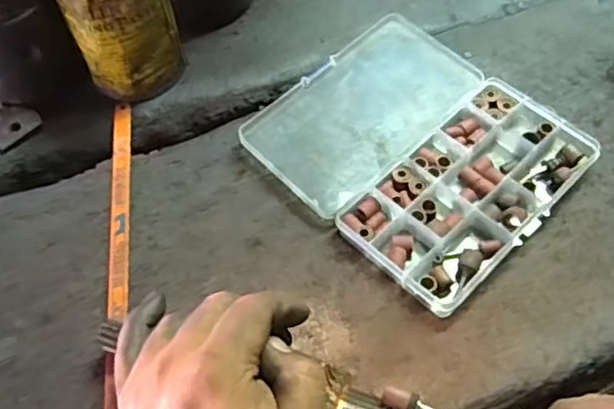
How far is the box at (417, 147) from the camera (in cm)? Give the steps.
Opposite edges: (321, 65), (527, 241)
Physical size ~ 19.4 cm
Size in the image = sqrt((527 - 321)**2 + (241 - 65)**2) = 271 px
Focal length ~ 650 px
Distance from the camera = focal length * physical size / size in the image = 650 * 19.4 / 271 = 46.5 cm
